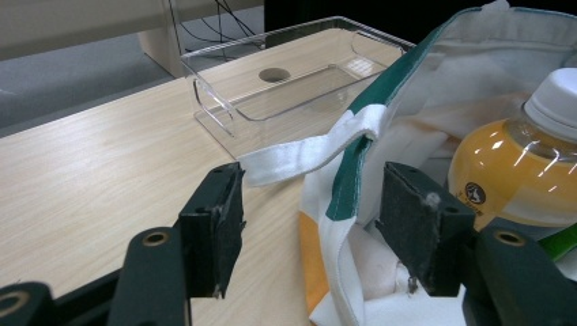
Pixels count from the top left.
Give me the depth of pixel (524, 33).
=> 251 mm
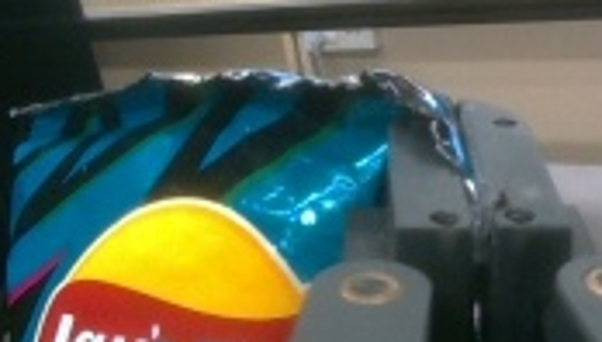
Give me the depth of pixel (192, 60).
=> 1795 mm
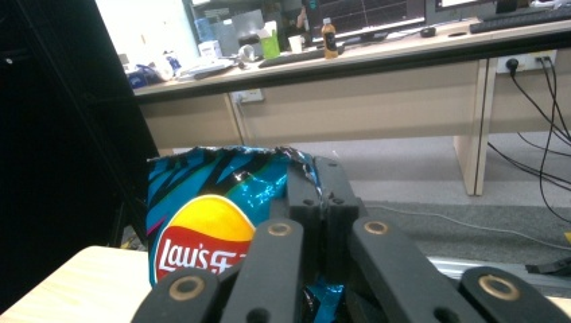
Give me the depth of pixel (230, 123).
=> 1624 mm
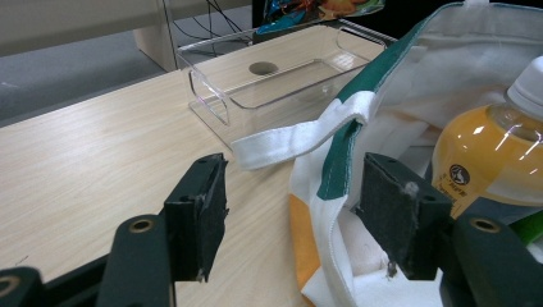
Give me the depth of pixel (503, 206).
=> 137 mm
